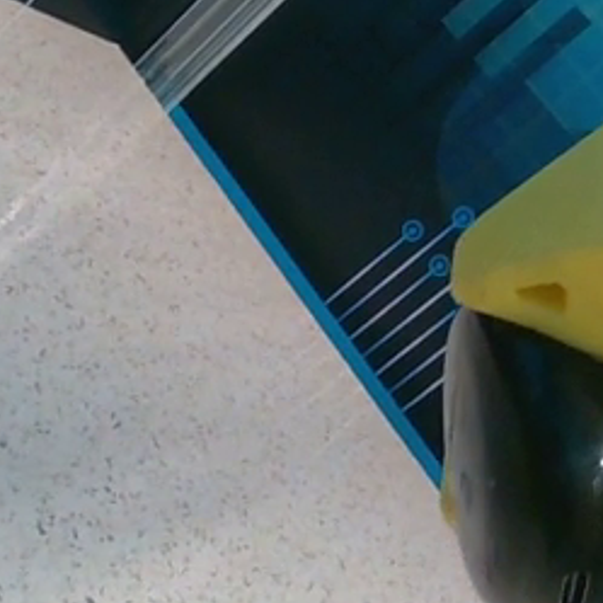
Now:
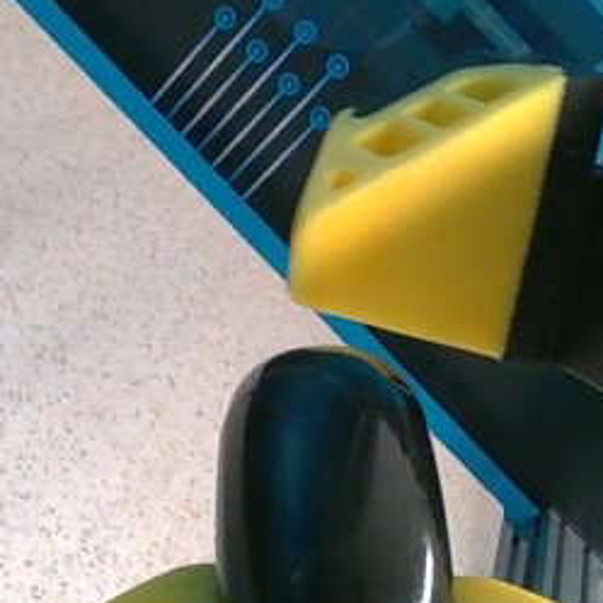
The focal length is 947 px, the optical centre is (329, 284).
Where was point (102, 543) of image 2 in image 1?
out of view
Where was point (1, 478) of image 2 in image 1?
out of view
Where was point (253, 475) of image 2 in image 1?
on the gripper
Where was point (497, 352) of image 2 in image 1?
moved
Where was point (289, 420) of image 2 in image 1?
on the gripper
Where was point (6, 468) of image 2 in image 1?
out of view
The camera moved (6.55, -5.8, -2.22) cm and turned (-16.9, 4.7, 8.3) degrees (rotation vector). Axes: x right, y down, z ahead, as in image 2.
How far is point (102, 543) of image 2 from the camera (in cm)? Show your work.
Same point in image 1: out of view, so can't triangulate
Depth by eye ≈ 42.5 cm
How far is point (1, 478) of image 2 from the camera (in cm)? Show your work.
Same point in image 1: out of view, so can't triangulate
Depth by eye ≈ 40.9 cm
